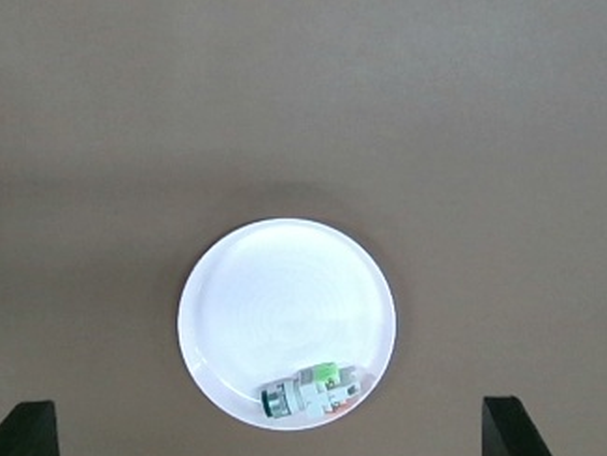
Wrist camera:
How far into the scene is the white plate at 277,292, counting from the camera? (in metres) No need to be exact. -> I'd say 0.63 metres.
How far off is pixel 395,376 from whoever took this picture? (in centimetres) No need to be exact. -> Looks like 65 centimetres.
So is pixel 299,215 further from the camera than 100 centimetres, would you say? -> No
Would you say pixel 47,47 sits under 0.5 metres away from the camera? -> No
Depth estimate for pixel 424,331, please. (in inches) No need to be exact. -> It's roughly 25 inches from the lens.
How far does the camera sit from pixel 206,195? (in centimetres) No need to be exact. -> 62 centimetres or so.
